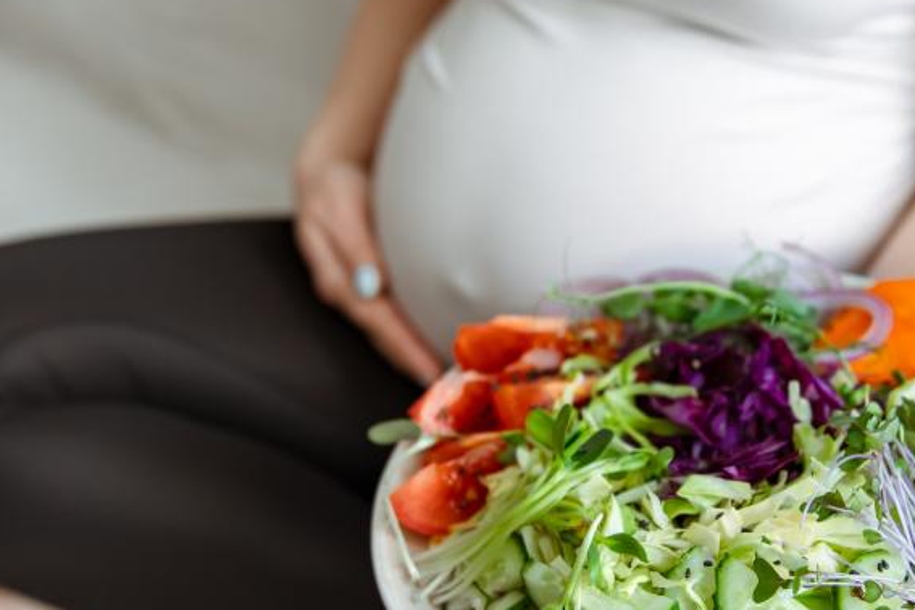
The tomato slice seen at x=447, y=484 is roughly 2.5cm across.
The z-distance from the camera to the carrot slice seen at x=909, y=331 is 67.0cm.
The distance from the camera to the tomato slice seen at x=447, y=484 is 64.6cm.
